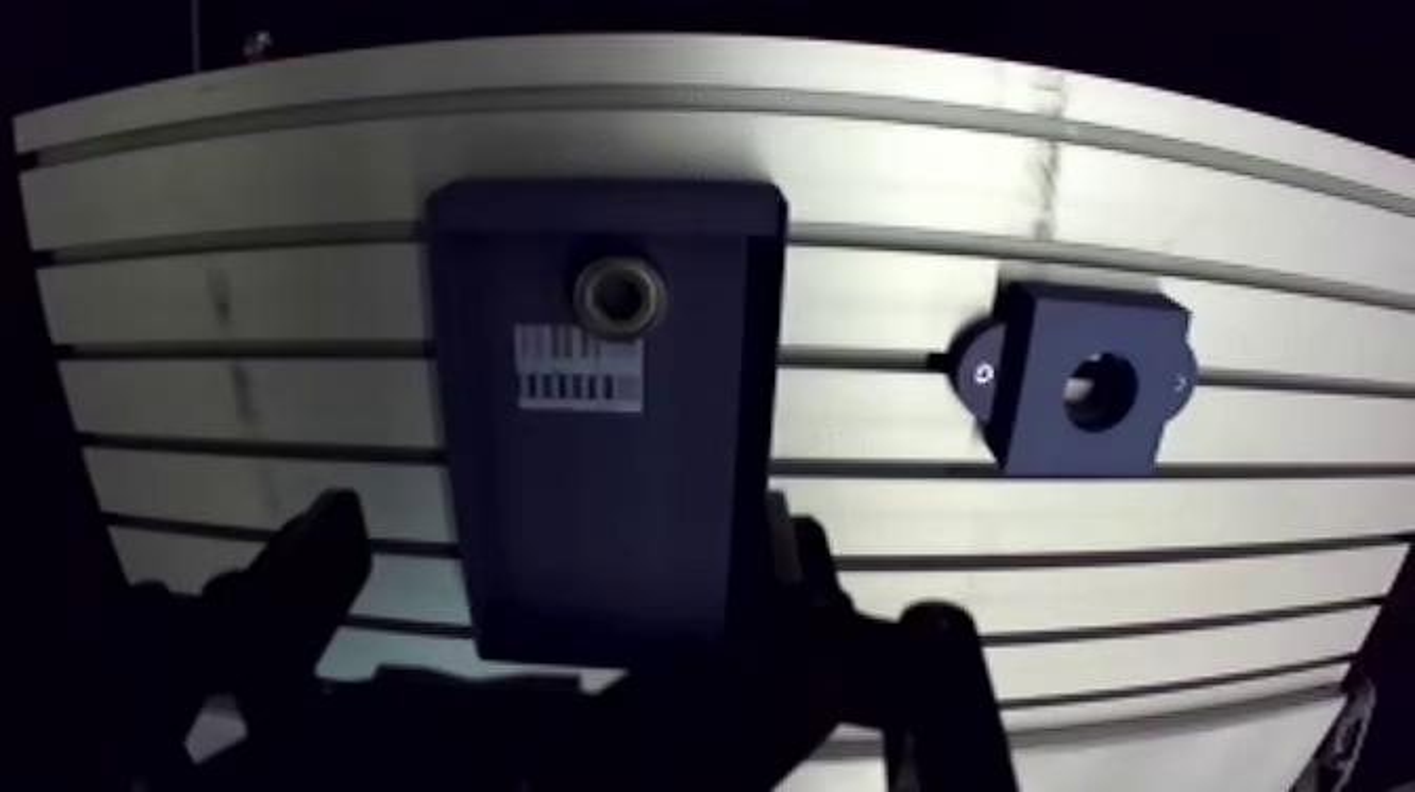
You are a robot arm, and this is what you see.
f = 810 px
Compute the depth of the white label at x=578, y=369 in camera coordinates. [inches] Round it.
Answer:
It's 12 inches away.
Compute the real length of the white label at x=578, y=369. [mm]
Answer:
About 49 millimeters.
